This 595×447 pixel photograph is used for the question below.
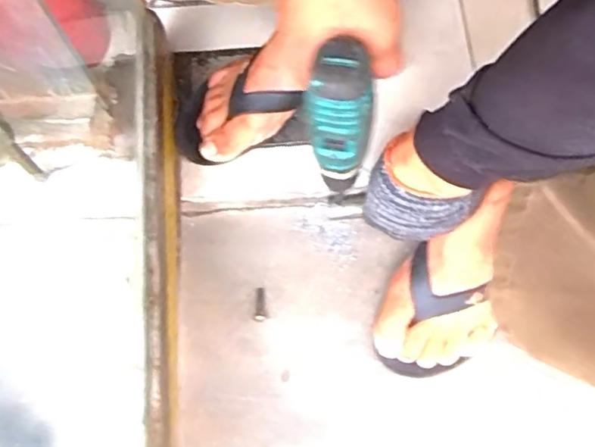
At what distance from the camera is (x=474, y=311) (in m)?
0.57

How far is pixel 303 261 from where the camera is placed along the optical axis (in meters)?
0.63

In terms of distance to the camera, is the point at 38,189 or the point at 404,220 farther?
the point at 38,189

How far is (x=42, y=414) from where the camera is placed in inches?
23.18

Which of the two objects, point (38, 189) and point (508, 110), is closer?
point (508, 110)

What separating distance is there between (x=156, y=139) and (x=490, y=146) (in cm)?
32.8

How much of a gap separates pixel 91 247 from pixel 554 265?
18.46 inches

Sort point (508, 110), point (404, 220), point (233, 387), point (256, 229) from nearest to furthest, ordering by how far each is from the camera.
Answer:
point (508, 110) < point (404, 220) < point (233, 387) < point (256, 229)

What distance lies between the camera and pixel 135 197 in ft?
2.09

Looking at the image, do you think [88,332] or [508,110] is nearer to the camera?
[508,110]

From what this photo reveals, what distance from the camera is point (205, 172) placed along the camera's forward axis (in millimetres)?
629

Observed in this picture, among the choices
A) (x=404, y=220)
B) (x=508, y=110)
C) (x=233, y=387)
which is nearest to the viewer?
(x=508, y=110)

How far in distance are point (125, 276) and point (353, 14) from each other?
39.5 cm

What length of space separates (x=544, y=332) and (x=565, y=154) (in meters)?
0.14

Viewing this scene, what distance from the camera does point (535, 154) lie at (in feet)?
1.10

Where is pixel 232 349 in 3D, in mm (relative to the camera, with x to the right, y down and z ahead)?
(-69, 133, 598)

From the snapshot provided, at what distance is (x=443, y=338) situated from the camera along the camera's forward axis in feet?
1.83

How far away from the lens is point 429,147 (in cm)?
41.7

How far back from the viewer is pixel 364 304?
0.61 meters

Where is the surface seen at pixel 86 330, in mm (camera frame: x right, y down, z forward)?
(-230, 117, 620)

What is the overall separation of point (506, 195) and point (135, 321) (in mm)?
404

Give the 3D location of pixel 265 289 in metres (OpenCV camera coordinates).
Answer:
(-0.035, 0.071, 0.620)
